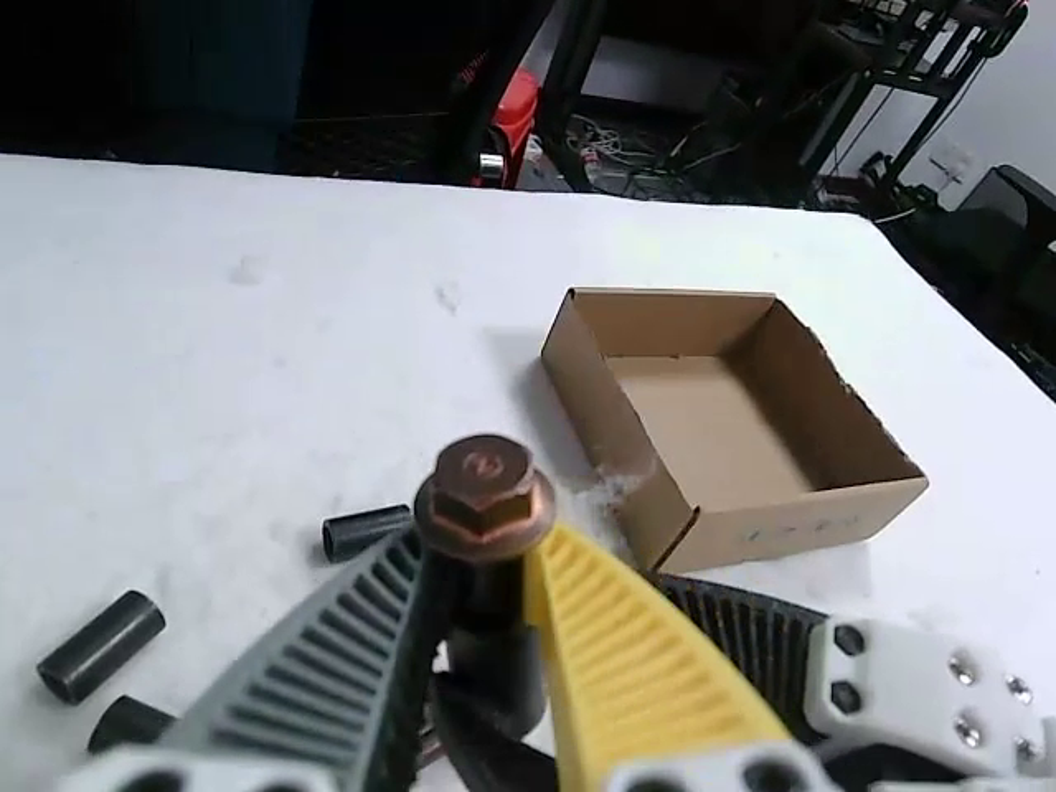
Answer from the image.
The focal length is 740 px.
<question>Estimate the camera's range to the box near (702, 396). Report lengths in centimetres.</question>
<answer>Roughly 43.8 cm</answer>
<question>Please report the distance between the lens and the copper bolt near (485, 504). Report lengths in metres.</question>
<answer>Roughly 0.108 m</answer>
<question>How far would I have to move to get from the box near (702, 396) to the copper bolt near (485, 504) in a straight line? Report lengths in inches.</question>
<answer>Roughly 13.7 in</answer>
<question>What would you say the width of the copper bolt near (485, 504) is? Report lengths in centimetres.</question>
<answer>Roughly 2.2 cm</answer>
